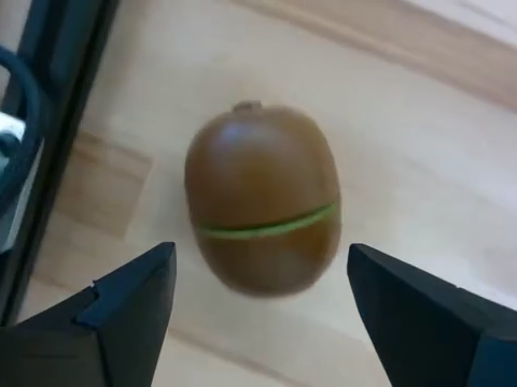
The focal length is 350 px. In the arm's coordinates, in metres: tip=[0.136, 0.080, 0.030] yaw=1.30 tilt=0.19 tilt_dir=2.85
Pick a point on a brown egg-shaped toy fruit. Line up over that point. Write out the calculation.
Brown egg-shaped toy fruit: at (263, 194)
Where the gripper would land: (259, 244)
Error right in the picture ≈ 0.001 m
Error up in the picture ≈ 0.018 m
Picture right, in the arm's axes = (cos(yaw), sin(yaw)) = (cos(1.30), sin(1.30)) = (0.267, 0.964)
Picture up, in the arm's axes = (-sin(yaw), cos(yaw)) = (-0.964, 0.267)
Move = error right × picture right + error up × picture up = 0.001 × (0.267, 0.964) + 0.018 × (-0.964, 0.267) = (-0.017, 0.006) m
Goal = tip + move = (0.136, 0.080) + (-0.017, 0.006) = (0.119, 0.086) m
Length of the move = √((-0.017)² + 0.006²) = 0.018 m
Lined up before moving (within 0.02 m)? 0.018 < 0.02, so yes
